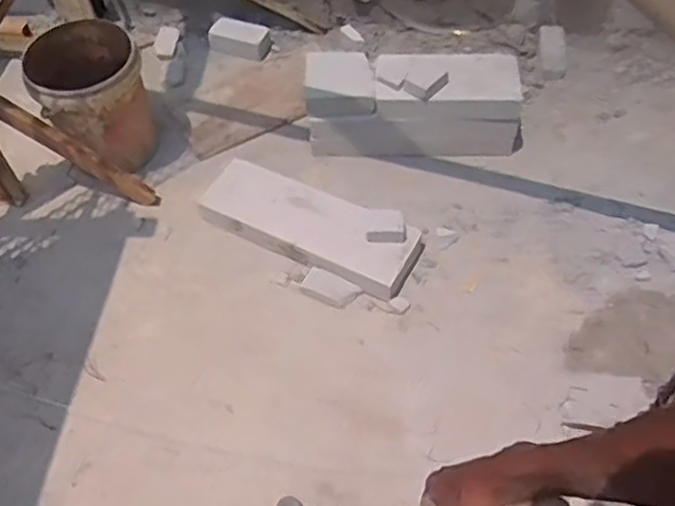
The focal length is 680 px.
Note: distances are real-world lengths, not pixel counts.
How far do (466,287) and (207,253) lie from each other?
67.5 centimetres

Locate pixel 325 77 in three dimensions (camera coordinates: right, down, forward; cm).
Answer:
(-3.5, -48.9, 188.4)

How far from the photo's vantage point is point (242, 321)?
168.5 cm

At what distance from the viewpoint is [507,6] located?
201.6 centimetres

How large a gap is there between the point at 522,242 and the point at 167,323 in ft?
3.01

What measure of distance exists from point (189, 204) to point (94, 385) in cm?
56.3

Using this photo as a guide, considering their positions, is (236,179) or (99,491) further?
(236,179)

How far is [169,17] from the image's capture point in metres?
2.39

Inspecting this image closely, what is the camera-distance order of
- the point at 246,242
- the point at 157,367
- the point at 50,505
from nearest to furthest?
1. the point at 50,505
2. the point at 157,367
3. the point at 246,242

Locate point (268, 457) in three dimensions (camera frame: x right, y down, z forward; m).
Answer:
(-0.151, 0.441, 1.496)

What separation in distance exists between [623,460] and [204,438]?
44.87 inches

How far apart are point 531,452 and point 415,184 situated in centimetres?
130.8

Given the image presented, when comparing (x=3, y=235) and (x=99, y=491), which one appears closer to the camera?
(x=99, y=491)

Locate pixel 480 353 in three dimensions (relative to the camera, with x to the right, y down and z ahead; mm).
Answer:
(328, 229, 1598)

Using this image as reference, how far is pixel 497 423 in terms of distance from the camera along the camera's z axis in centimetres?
149.8

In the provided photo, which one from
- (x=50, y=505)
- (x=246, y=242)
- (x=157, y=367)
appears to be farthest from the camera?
(x=246, y=242)

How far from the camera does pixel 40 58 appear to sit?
71.77 inches

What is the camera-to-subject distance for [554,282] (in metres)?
1.69

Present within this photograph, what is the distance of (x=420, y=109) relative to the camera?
6.001ft

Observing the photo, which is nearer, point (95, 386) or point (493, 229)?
point (95, 386)

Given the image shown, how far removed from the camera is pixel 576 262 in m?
1.71

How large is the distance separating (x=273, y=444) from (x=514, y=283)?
0.70 metres

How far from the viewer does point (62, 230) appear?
74.78 inches
